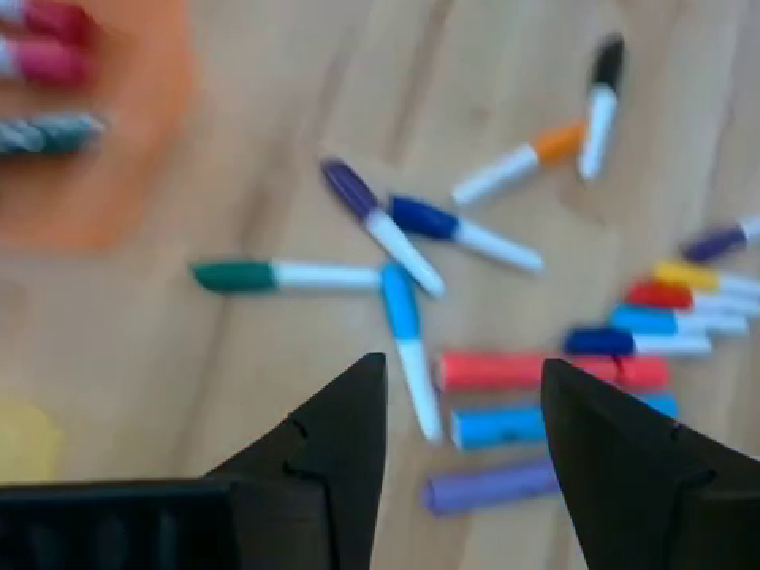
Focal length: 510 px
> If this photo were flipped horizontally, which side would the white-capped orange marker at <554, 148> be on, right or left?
left
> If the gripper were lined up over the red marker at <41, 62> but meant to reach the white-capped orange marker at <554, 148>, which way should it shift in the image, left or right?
right
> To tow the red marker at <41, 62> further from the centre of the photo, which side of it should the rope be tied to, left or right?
left
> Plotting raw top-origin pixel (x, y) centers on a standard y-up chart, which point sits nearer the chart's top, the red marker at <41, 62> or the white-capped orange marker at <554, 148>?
the white-capped orange marker
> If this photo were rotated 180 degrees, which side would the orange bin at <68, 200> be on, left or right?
right
